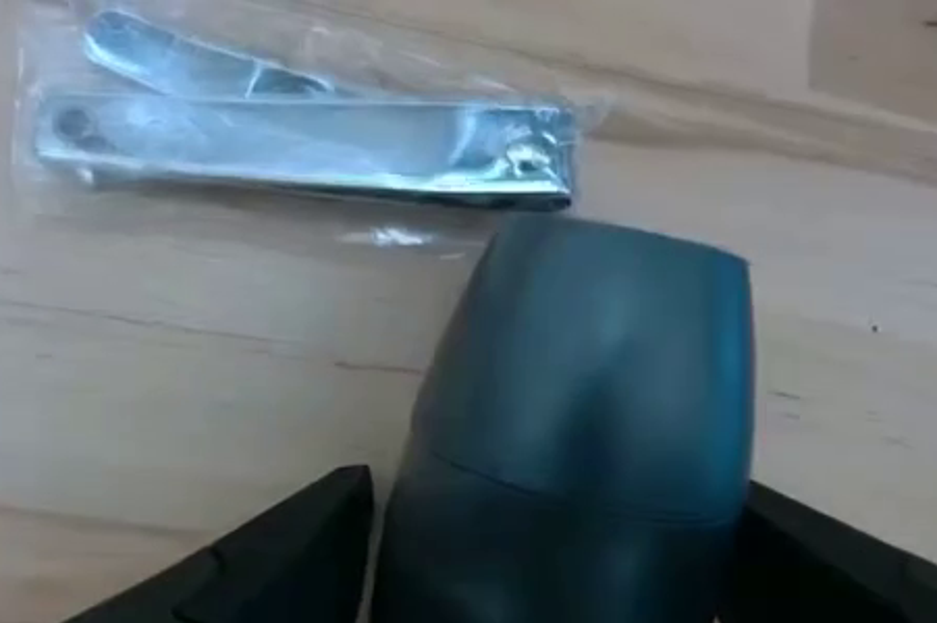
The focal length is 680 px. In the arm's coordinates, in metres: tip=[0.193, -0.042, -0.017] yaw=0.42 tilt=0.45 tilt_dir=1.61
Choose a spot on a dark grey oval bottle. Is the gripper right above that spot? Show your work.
Dark grey oval bottle: at (566, 505)
Where the gripper would land: (535, 491)
Error right in the image ≈ -0.005 m (measured in the arm's xy plane; from this camera angle, the point appears right of the landing spot)
Error up in the image ≈ 0.002 m
Image right, in the arm's axes = (cos(yaw), sin(yaw)) = (cos(0.42), sin(0.42)) = (0.913, 0.408)
Image up, in the arm's axes = (-sin(yaw), cos(yaw)) = (-0.408, 0.913)
Move = error right × image right + error up × image up = -0.005 × (0.913, 0.408) + 0.002 × (-0.408, 0.913) = (-0.005, 0.000) m
Target = tip + move = (0.193, -0.042) + (-0.005, 0.000) = (0.188, -0.042) m
Length of the move = √((-0.005)² + 0.000²) = 0.005 m
Lined up (within 0.02 m)? 0.005 < 0.02, so yes
